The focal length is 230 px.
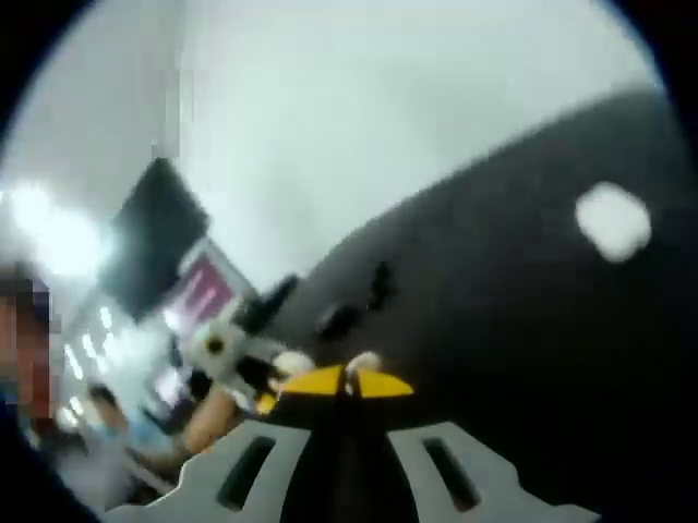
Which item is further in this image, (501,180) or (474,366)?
(501,180)

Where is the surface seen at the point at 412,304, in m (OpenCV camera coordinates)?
(0.060, 0.039, 0.210)

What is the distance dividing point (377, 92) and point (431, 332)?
59.2 cm

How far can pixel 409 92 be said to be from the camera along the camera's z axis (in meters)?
0.44

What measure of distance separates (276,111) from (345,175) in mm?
366

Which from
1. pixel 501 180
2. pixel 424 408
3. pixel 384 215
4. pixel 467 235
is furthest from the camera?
pixel 384 215

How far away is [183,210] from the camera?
2.059ft

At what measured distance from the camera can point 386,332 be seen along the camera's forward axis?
20.4cm

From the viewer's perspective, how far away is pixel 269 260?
1599 mm

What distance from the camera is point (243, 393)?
21.1 centimetres

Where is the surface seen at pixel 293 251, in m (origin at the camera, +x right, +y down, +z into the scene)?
(-0.316, -0.067, 1.295)

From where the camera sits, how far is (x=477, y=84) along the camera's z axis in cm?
33.4

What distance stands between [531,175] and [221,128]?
4.071ft

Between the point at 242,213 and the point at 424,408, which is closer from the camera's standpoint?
the point at 424,408

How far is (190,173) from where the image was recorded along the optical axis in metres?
1.43

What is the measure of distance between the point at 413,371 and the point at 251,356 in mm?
205

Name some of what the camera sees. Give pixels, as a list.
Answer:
- earbud [362,360]

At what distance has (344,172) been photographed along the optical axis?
2.426 feet
